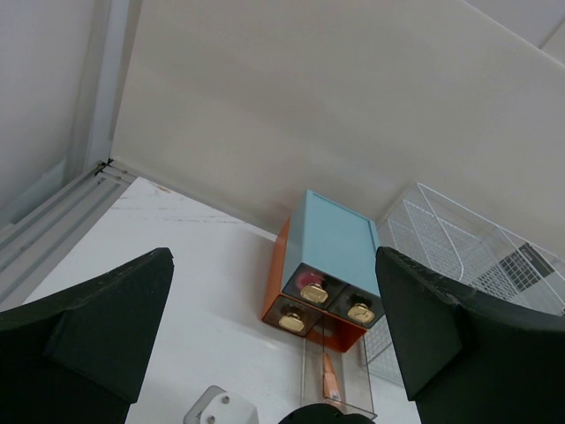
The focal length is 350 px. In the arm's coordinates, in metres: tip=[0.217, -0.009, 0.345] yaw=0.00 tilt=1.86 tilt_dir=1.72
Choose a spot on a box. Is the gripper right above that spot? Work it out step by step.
Box: pixel (328, 274)
Where the gripper would land: below the image
Error right in the image ≈ 0.170 m
Error up in the image ≈ 0.265 m
Image right, in the arm's axes = (cos(yaw), sin(yaw)) = (cos(0.00), sin(0.00)) = (1.000, 0.000)
Image up, in the arm's axes = (-sin(yaw), cos(yaw)) = (0.000, 1.000)
Move = error right · image right + error up · image up = 0.170 · (1.000, 0.000) + 0.265 · (0.000, 1.000) = (0.170, 0.265) m
New position = tip + move = (0.217, -0.009) + (0.170, 0.265) = (0.387, 0.256) m
Length of the move = √(0.170² + 0.265²) = 0.315 m
Lined up (within 0.02 m)? 0.315 ≥ 0.02, so no
